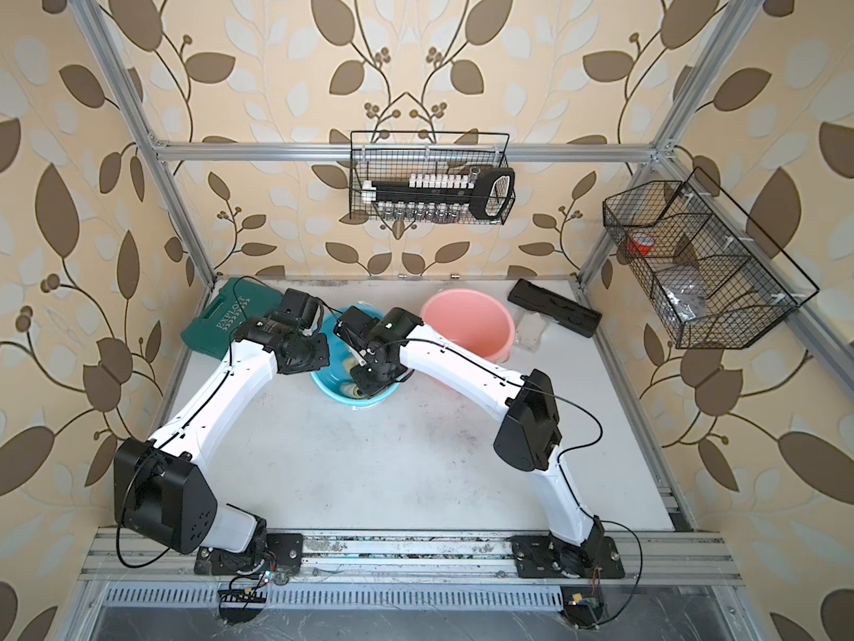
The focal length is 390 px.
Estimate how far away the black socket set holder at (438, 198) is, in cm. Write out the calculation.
Opposite edges: (438, 174), (438, 221)
Real span ~ 10.7 cm
Span in pixels = 221 - 174 = 47 px
Depth = focal length * real span / span in pixels = 390 * 10.7 / 47 = 88.8 cm
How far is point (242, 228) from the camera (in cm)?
112.6
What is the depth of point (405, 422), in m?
0.931
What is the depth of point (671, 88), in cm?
84.2
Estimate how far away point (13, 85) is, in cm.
60.6
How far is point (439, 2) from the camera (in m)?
0.731
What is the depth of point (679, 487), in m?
0.878
